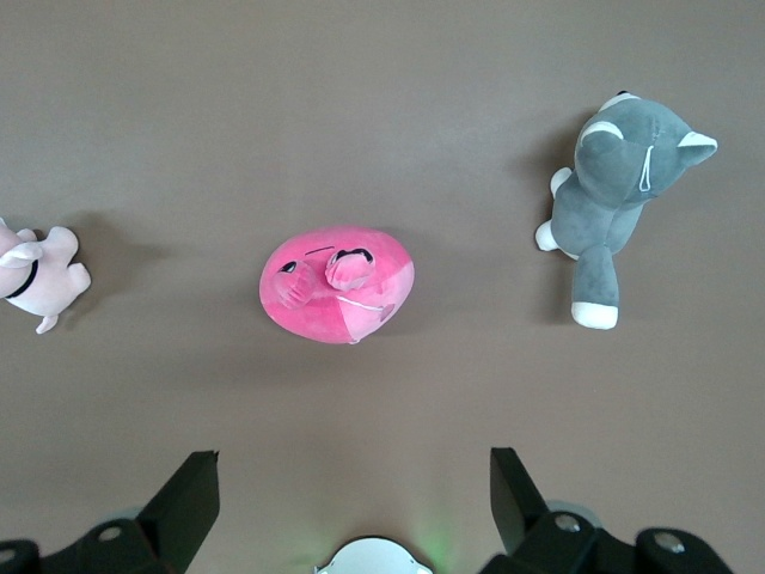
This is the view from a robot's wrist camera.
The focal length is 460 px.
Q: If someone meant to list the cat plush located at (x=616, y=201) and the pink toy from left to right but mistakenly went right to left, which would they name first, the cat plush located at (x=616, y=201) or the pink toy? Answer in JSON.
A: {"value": "the cat plush"}
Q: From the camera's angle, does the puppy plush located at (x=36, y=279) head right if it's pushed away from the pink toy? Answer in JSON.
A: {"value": "no"}
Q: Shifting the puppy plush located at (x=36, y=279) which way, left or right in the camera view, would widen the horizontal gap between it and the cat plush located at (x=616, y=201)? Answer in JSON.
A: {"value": "left"}
